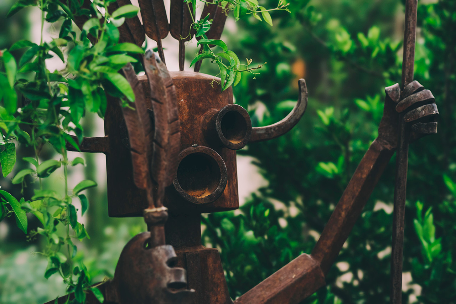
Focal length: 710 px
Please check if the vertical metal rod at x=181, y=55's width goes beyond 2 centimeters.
no

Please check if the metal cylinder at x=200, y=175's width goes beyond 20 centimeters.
no

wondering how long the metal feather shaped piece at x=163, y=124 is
roughly 16.0 centimeters

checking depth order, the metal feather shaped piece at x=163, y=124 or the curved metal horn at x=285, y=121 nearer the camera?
the metal feather shaped piece

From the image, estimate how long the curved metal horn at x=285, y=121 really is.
roughly 9.6 centimeters

